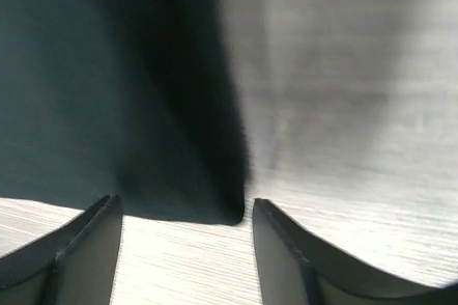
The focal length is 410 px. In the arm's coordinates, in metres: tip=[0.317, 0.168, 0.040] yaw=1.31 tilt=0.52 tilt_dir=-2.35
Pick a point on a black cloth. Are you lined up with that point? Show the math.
Black cloth: pixel (41, 59)
Going straight down, the gripper lands at: (204, 179)
Gap right in the picture ~ -0.069 m
Gap up in the picture ~ 0.041 m
Picture right, in the arm's axes = (cos(yaw), sin(yaw)) = (cos(1.31), sin(1.31)) = (0.258, 0.966)
Picture up, in the arm's axes = (-sin(yaw), cos(yaw)) = (-0.966, 0.258)
Move = gap right * picture right + gap up * picture up = -0.069 * (0.258, 0.966) + 0.041 * (-0.966, 0.258) = (-0.057, -0.056) m
Goal = tip + move = (0.317, 0.168) + (-0.057, -0.056) = (0.260, 0.112) m
Length of the move = sqrt((-0.057)**2 + (-0.056)**2) = 0.080 m
Lined up (within 0.02 m)? 0.080 >= 0.02, so no
